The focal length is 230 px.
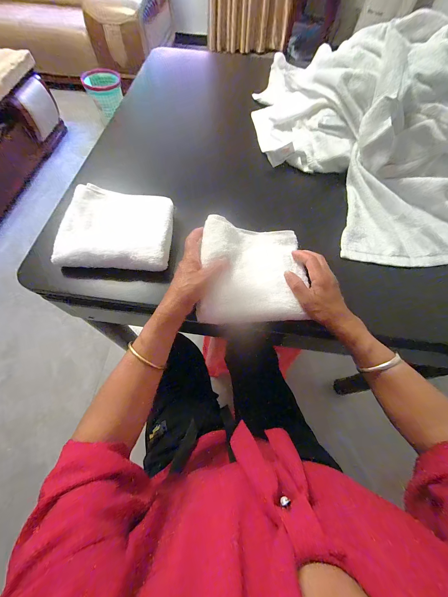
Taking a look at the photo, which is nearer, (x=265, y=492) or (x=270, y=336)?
(x=265, y=492)

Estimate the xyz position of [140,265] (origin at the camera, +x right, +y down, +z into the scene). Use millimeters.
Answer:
(-146, -58, 398)

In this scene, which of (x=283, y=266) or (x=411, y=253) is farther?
(x=411, y=253)

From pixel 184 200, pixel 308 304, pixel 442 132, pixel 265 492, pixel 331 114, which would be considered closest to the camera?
pixel 265 492

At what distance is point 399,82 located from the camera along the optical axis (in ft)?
1.464

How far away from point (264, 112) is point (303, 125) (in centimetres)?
14.2

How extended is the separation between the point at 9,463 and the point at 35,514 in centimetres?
106.7

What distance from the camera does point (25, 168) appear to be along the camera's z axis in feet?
5.094

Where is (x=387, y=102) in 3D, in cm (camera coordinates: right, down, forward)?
(31.7, -38.1, 44.3)

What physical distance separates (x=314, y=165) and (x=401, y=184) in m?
0.194

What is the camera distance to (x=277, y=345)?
56.8 cm

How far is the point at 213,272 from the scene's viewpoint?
328mm

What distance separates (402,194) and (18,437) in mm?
1524

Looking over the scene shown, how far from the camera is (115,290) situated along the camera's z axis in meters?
0.420

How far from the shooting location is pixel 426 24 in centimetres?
46.5

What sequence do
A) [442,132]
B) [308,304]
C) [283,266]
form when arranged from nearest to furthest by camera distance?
[308,304] → [283,266] → [442,132]

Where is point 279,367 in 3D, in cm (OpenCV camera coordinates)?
(13.5, 16.7, 55.2)

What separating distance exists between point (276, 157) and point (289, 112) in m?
0.148

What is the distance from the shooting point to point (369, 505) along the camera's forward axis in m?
0.255

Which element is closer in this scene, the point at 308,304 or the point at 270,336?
the point at 308,304

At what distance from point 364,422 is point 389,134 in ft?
1.848

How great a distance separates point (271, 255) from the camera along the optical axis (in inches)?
16.13

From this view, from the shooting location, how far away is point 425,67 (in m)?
0.445
